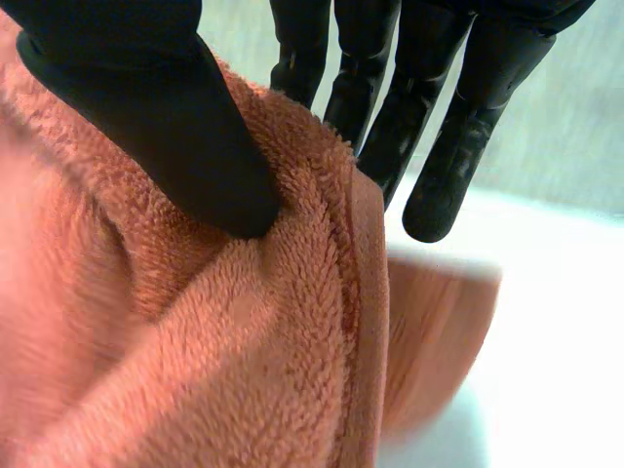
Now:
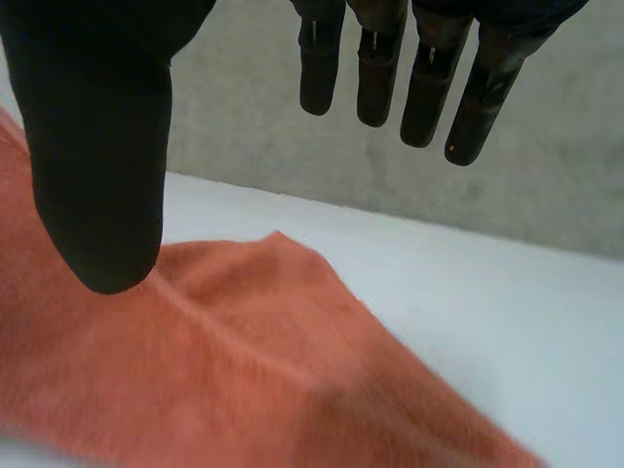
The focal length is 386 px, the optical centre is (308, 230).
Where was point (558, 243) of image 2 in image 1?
[585, 207]
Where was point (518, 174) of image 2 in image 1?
[544, 126]
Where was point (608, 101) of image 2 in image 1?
out of view
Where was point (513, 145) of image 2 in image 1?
[541, 92]
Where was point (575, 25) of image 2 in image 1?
out of view
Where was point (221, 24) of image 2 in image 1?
out of view
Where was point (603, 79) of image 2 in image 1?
out of view
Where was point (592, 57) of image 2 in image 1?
out of view
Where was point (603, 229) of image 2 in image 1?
out of view
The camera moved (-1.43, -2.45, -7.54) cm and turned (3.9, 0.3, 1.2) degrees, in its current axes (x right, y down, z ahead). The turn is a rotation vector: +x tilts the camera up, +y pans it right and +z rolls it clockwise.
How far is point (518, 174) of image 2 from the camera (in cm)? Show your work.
Same point in image 1: (544, 126)
Lens distortion: small
Corrected for the turn = (544, 126) rotated by (-3.9, -0.3, -1.2) degrees = (536, 149)
Shift in y = 149 − 174 = -25 px
Pixels from centre = 149 − 230 = -81 px
Depth = (focal length × move down − pixels from centre × move ahead) / shift = (386 × (-2.45) − (-81) × (-7.54)) / (-25) = (-945.7 − 610.74) / (-25) = -1556.44 / (-25) = 62.3 cm
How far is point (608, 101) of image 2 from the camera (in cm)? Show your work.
Same point in image 1: out of view, so can't triangulate
Depth ≈ 55.1 cm
